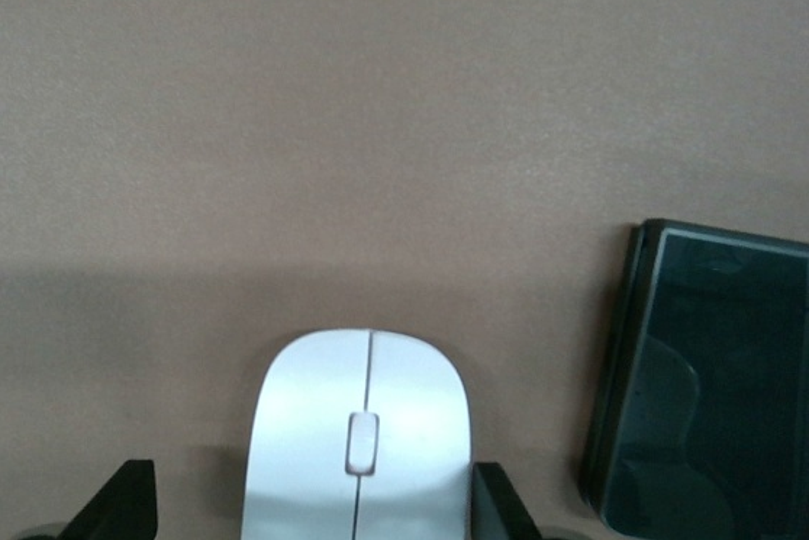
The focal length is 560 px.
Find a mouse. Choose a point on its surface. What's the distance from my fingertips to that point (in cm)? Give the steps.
Where the fingertips would meet: at (314, 504), depth ~ 16.4 cm
Mouse: at (360, 471), depth ~ 13.8 cm
Ahead = object depth - fingertip depth = 13.8 - 16.4 = -2.6 cm
Right of the fingertips ~ 1.3 cm
Down from the fingertips ~ -1.8 cm
Distance = sqrt(ahead**2 + right**2 + down**2) = sqrt((-2.6)**2 + 1.3**2 + (-1.8)**2) = 3.4 cm
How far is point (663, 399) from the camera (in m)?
0.143
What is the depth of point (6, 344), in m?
0.156
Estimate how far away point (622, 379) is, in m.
0.146
